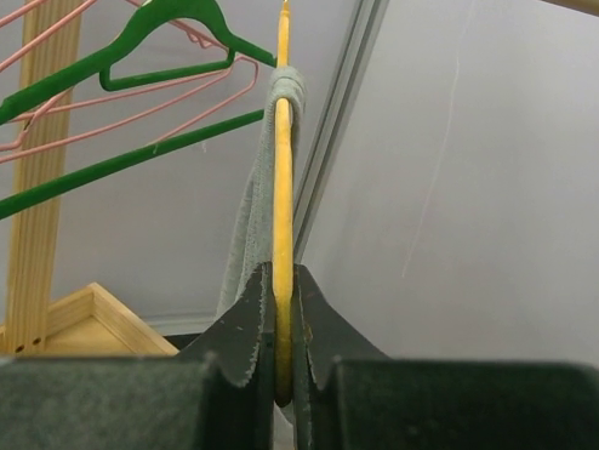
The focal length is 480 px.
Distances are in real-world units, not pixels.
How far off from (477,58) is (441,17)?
78mm

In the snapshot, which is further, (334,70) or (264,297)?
(334,70)

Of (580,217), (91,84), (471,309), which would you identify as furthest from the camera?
(91,84)

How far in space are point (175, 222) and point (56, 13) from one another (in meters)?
0.35

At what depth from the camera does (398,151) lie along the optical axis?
23.02 inches

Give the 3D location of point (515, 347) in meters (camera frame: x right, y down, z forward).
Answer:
(0.198, 0.112, 0.439)

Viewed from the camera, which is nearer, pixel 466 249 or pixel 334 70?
pixel 466 249

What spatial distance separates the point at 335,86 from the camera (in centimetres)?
67.0

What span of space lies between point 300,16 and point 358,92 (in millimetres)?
130

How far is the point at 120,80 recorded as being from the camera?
0.32 metres

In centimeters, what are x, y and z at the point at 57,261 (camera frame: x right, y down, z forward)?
(-34.2, 5.1, 66.1)

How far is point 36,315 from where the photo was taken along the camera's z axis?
57.5cm

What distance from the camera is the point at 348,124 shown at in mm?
682

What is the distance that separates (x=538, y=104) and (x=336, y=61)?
0.31 meters

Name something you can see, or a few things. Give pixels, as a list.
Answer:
- yellow bar [281, 160]
- green hanger [79, 100]

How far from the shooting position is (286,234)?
122mm

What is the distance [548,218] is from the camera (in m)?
0.41

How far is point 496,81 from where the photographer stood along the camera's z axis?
0.46 metres
